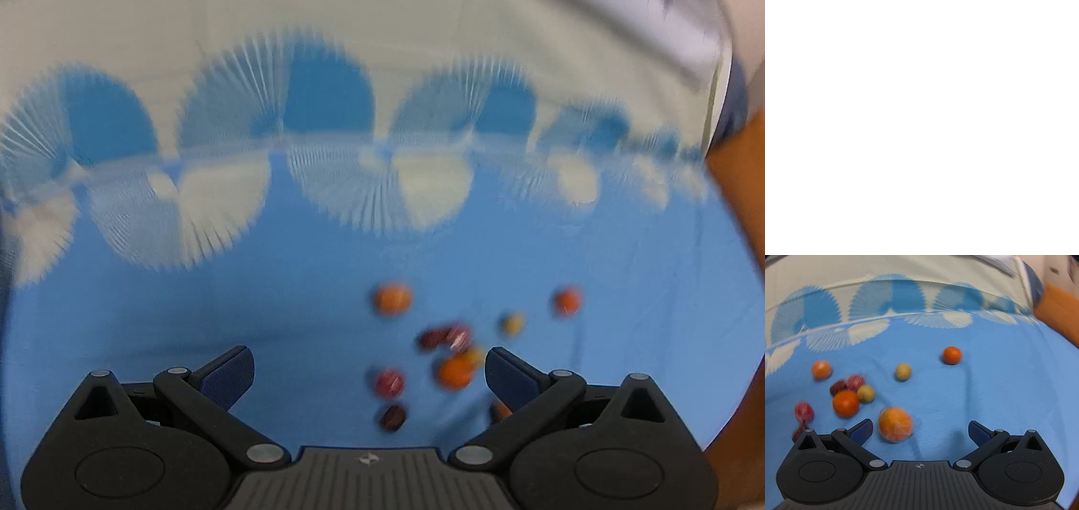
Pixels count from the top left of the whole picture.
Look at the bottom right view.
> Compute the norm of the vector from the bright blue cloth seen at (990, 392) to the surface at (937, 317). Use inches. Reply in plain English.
In the real scene, the bright blue cloth seen at (990, 392) and the surface at (937, 317) are separated by 13.7 in, point to point.
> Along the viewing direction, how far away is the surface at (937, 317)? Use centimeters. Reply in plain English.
Relative to the camera, the surface at (937, 317) sits at a depth of 45.0 cm.
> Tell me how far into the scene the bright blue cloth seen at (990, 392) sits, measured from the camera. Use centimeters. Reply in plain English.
Relative to the camera, the bright blue cloth seen at (990, 392) sits at a depth of 20.7 cm.
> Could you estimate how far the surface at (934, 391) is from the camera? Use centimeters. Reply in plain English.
The surface at (934, 391) has a depth from the camera of 20.8 cm.
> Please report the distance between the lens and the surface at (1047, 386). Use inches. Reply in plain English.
Along the camera's viewing axis, the surface at (1047, 386) is 8.8 in out.
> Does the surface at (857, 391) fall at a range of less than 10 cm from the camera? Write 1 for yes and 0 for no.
0
